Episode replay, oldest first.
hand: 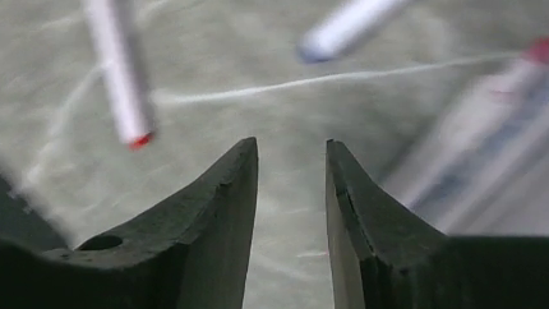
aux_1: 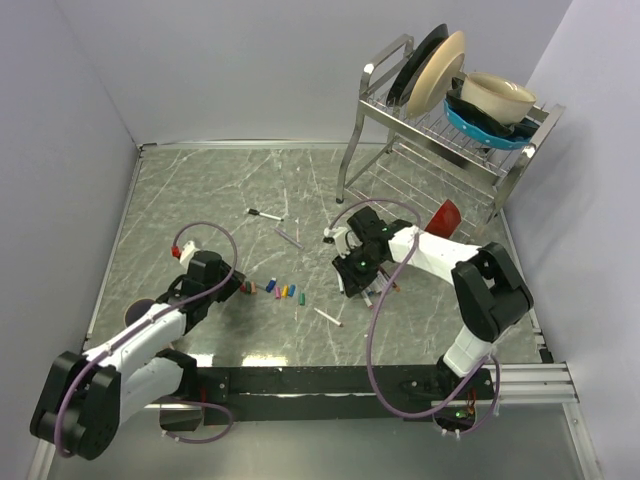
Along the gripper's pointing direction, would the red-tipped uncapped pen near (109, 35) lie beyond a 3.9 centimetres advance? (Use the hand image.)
yep
